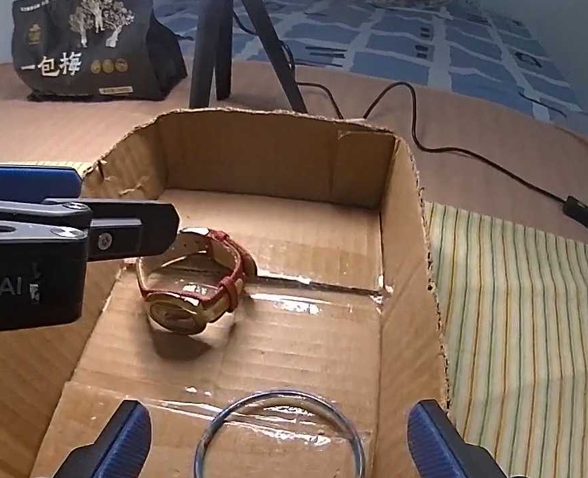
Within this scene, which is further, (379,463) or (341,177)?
(341,177)

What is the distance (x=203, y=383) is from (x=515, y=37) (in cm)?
113.3

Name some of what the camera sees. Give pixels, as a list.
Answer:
- watch [192,286]
- thin metal bangle [198,470]

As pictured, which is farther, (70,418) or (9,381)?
(70,418)

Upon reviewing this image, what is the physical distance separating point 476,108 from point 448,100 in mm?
34

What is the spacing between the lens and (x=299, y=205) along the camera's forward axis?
0.912 ft

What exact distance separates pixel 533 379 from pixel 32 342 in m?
0.252

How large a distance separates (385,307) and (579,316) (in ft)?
0.446

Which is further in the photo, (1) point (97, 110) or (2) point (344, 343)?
(1) point (97, 110)

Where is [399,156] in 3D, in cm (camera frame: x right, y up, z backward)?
(6.2, 5.0, -24.0)

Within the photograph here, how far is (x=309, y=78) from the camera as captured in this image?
1.540 feet

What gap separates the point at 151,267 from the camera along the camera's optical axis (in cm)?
22.1

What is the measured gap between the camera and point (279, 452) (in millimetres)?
158

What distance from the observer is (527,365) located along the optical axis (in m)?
0.192

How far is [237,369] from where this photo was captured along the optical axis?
0.621ft

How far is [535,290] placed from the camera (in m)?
0.231

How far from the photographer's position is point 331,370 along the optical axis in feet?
0.623

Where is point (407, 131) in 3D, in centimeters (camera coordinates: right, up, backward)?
(10.8, 10.5, -37.9)
